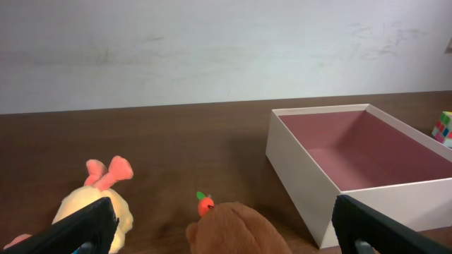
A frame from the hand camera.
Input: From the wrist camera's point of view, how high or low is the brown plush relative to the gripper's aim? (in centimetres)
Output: 8.6 down
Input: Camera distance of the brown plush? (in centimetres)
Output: 18.7
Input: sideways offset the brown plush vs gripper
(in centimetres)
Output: 0.6 right
